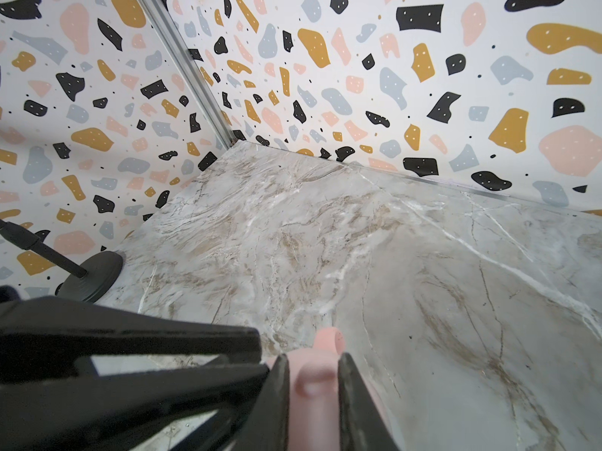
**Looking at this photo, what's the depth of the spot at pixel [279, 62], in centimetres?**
45.1 centimetres

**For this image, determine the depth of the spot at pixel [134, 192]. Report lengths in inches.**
24.3 inches

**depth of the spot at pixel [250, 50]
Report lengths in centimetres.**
47.1 centimetres

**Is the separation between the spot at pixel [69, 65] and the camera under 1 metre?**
yep

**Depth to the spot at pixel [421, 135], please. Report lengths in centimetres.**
37.1 centimetres

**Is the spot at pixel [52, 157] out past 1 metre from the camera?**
nope

